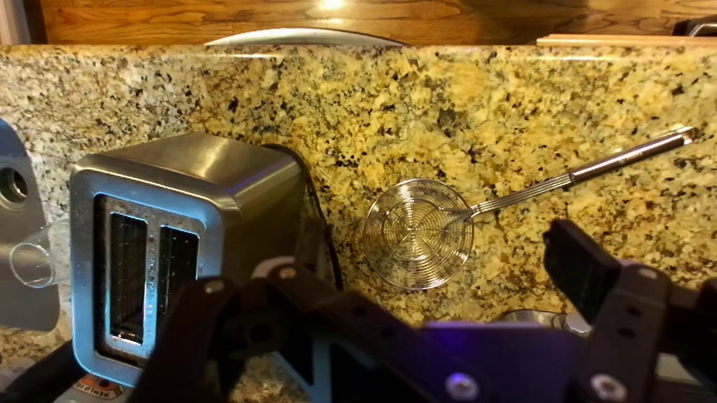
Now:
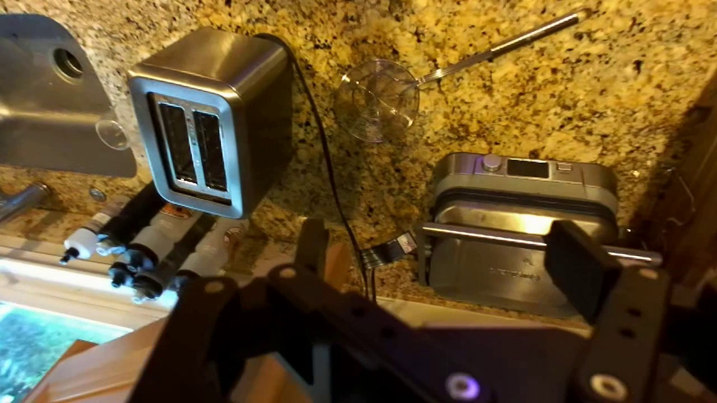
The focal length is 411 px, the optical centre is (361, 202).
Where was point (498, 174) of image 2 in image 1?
hidden
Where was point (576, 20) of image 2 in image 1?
[681, 142]
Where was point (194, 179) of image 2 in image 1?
[138, 336]
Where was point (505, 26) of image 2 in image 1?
[586, 147]
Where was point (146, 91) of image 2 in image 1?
[95, 193]
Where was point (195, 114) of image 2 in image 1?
[163, 232]
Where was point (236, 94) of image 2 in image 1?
[235, 203]
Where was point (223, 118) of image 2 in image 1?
[207, 239]
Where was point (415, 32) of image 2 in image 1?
[470, 151]
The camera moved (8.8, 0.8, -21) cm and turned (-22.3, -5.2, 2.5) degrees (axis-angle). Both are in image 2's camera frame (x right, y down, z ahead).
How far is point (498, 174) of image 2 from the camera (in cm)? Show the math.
Match in image 1: hidden, so can't triangulate
Depth by eye ≈ 69.8 cm
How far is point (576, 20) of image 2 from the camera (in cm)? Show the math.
Match in image 1: (681, 142)
Lens distortion: small
Without the rotation = (681, 142) rotated by (22.3, 5.2, -2.5) degrees = (801, -76)
Shift in x = 801 - 576 = 225 px
Pixels from centre = 801 - 361 = 440 px
Depth = (focal length × move right - pixels from centre × move ahead) / shift = (411 × 8.8 - 440 × (-21)) / 225 = (3616.8 - (-9240)) / 225 = 12856.8 / 225 = 57.1 cm
